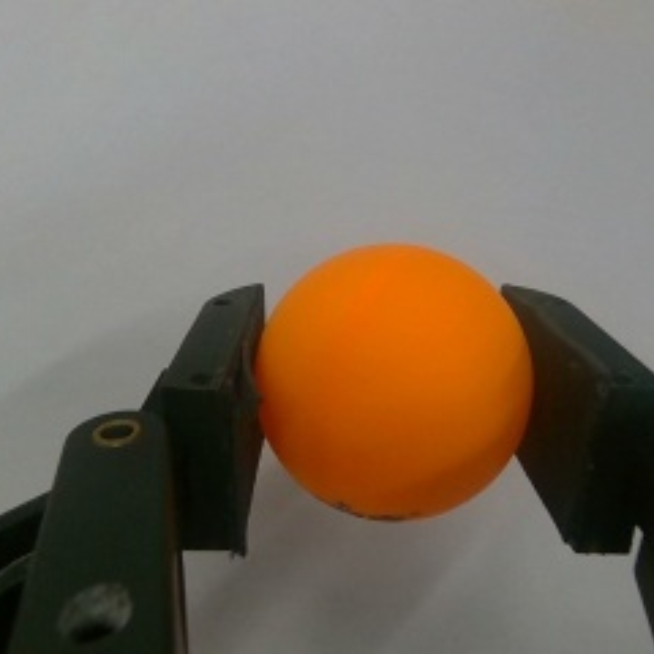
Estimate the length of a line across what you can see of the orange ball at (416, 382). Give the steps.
Physical span ≈ 4.2 cm
Opposite edges: (260, 382), (532, 382)
Span in pixels = 532 − 260 = 272 px
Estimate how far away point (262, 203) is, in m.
0.166
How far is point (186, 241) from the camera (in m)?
0.156
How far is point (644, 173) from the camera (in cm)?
19.4
